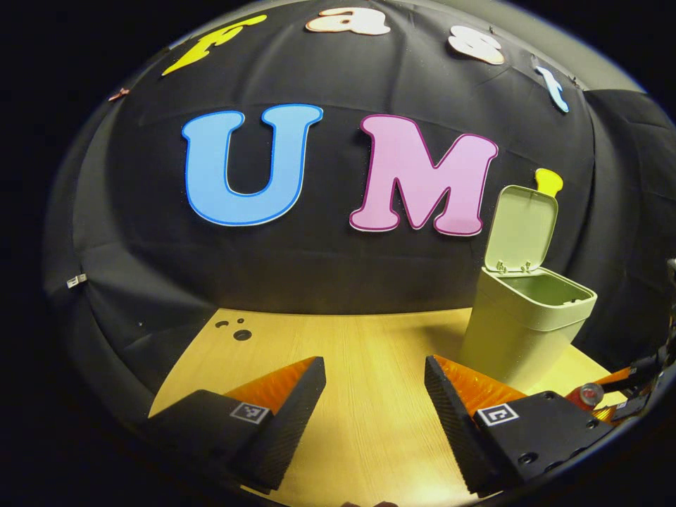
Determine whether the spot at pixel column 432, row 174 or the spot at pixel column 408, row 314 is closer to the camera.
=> spot at pixel column 432, row 174
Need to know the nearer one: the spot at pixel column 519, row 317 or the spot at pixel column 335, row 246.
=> spot at pixel column 519, row 317
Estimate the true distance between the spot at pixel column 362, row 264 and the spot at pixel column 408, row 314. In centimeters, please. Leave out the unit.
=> 26.3
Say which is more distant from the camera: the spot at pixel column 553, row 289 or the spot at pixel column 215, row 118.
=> spot at pixel column 215, row 118
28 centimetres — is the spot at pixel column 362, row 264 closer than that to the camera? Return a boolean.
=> False
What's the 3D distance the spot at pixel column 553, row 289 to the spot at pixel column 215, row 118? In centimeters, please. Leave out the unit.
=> 86.7
